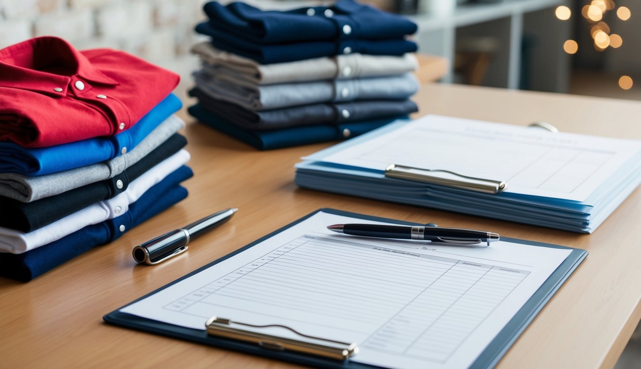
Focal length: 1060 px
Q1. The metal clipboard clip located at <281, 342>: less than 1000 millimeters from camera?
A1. yes

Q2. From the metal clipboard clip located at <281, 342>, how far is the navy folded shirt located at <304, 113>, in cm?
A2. Around 44.9 centimeters.

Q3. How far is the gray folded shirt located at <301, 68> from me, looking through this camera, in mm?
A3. Close to 1124 millimeters.

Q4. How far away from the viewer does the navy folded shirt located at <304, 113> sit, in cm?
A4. It's roughly 114.0 centimeters from the lens.

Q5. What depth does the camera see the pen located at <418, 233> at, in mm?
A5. Depth: 863 millimeters.

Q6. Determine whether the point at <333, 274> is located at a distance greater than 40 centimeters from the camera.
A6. yes

